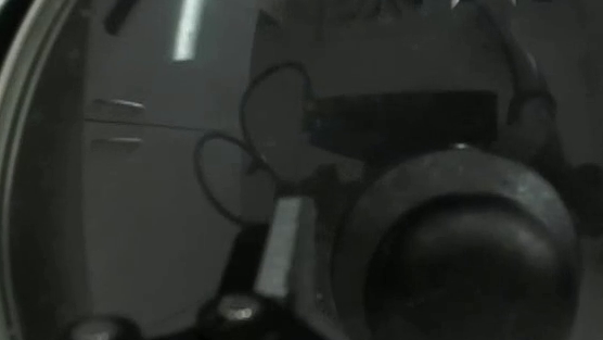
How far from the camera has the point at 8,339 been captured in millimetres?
218

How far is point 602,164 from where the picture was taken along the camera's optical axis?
0.643ft

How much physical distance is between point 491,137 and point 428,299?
0.049 metres

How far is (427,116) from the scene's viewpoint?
19.4 centimetres

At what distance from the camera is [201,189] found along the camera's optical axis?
8.06 inches

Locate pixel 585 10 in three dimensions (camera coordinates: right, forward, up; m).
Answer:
(0.072, 0.195, 0.041)

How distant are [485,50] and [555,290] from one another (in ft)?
0.205

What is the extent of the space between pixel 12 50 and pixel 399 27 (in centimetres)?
9.8

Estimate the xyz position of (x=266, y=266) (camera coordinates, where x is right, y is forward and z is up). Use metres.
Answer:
(-0.006, 0.132, -0.016)

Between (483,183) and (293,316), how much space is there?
7.2 cm

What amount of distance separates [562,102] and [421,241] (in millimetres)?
58

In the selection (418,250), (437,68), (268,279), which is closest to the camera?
(268,279)

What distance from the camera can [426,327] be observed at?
16.8 centimetres

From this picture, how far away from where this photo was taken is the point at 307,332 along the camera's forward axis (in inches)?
4.41

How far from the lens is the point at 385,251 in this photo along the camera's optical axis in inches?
6.69

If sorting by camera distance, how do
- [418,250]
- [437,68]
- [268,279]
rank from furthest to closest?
[437,68], [418,250], [268,279]

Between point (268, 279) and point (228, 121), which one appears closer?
point (268, 279)

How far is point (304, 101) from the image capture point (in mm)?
197

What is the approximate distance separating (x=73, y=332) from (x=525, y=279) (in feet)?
0.312

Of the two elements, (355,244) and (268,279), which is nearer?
(268,279)

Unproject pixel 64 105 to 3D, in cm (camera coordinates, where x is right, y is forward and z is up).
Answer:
(-6.0, 20.9, 1.6)

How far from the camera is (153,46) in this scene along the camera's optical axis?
20.3 cm

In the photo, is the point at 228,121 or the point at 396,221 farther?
the point at 228,121
